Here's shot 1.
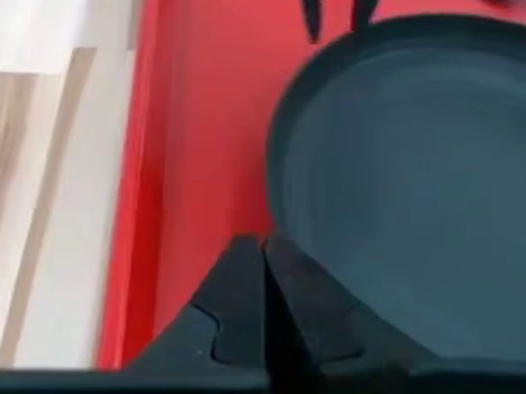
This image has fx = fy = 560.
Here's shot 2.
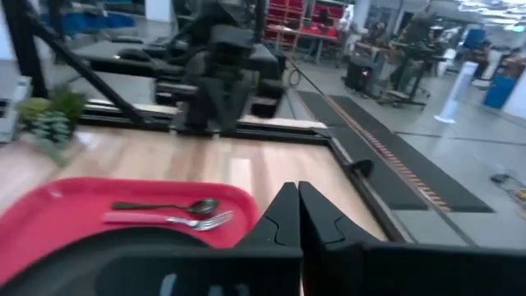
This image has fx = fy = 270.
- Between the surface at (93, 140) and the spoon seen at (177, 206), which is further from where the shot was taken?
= surface at (93, 140)
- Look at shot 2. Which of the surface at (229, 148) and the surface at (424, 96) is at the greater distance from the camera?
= surface at (424, 96)
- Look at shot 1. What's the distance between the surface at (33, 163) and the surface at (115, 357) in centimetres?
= 12.7
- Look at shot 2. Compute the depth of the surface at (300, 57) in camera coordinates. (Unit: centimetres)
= 532.5
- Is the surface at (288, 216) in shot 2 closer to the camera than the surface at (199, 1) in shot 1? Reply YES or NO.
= YES
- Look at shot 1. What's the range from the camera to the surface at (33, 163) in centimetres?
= 29.9
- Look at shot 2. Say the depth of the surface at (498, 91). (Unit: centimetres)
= 482.7
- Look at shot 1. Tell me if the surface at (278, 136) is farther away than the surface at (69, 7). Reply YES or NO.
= NO
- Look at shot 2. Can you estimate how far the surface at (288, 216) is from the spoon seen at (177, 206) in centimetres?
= 40.6
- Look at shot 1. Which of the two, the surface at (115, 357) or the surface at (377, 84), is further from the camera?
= surface at (377, 84)
